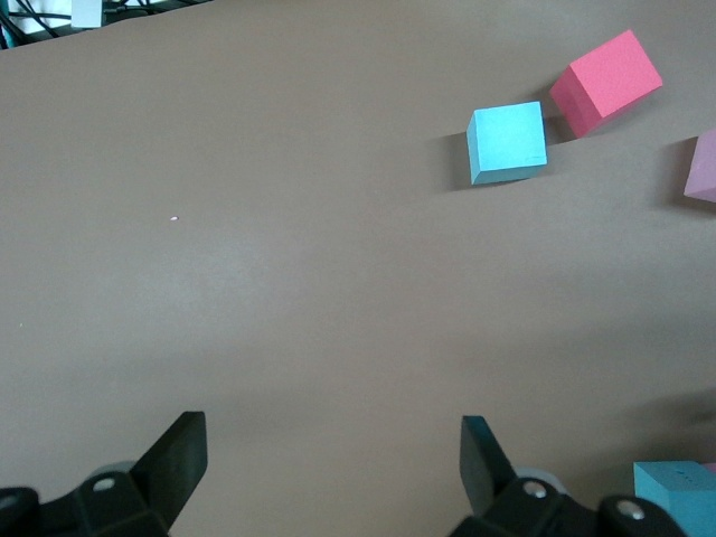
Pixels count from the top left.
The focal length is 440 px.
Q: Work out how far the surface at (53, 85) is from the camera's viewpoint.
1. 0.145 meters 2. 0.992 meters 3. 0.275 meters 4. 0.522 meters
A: 4. 0.522 meters
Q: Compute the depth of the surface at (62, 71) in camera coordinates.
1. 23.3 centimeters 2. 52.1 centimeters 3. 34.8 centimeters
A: 2. 52.1 centimeters
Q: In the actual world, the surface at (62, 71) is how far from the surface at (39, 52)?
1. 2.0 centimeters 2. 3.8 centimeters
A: 2. 3.8 centimeters
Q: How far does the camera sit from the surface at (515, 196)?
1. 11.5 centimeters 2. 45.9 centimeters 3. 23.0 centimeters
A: 2. 45.9 centimeters
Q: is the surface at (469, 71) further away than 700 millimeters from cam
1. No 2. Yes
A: 1. No
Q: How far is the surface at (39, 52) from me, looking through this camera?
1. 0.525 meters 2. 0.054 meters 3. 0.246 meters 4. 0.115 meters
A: 1. 0.525 meters
